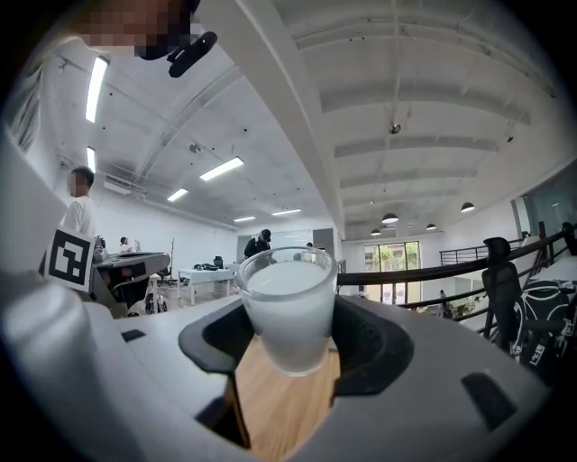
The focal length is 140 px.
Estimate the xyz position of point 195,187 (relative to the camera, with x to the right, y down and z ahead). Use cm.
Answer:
(-379.2, -166.7, 462.5)

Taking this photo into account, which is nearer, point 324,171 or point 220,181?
point 324,171

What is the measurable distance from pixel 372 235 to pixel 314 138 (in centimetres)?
729.2

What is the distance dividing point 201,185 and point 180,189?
1.56 meters

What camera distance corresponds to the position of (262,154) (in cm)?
335.1

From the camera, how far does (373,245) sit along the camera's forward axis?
291.59 inches

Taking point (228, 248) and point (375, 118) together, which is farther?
point (228, 248)

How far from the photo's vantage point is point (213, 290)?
165.17 inches

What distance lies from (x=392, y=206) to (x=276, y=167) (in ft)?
18.80

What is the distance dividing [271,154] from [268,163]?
40.9 cm

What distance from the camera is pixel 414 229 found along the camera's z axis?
593.0cm

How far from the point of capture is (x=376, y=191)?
4916 mm

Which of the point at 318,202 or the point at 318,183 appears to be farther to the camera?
the point at 318,202

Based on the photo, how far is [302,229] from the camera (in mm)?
6481

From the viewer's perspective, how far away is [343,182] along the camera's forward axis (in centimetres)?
464.4

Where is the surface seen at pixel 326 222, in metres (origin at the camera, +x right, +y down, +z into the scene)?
(1.643, -0.315, 6.113)

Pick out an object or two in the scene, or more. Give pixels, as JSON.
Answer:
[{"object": "cup", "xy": [286, 302]}]

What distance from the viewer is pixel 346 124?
2396 mm
